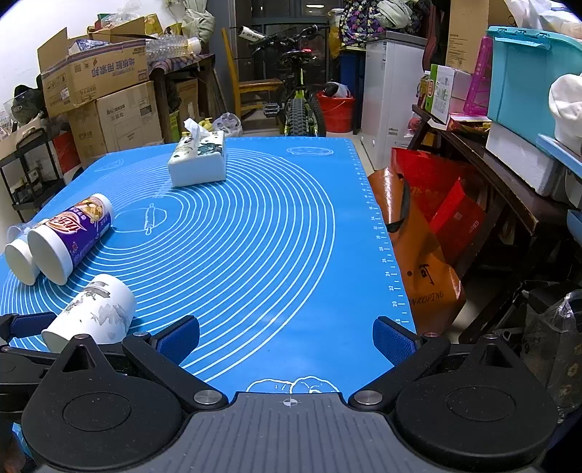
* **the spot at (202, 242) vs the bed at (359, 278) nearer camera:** No bed visible
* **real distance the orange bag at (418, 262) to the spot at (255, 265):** 46.2 cm
